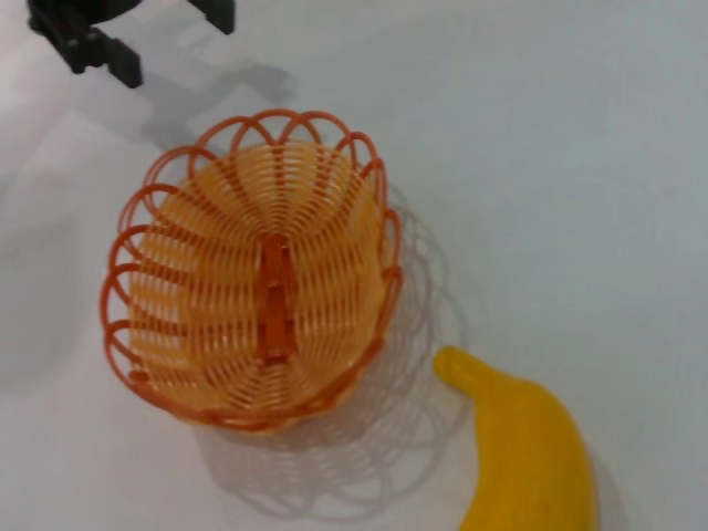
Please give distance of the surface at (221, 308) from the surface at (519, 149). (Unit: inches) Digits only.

6.8

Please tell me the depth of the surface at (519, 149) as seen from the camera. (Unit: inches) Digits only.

13.8

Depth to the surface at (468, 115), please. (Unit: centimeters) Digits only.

38.0

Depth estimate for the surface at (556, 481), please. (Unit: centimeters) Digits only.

19.1

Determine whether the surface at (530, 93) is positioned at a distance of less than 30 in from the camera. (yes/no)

yes

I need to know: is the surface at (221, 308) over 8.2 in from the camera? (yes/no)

yes

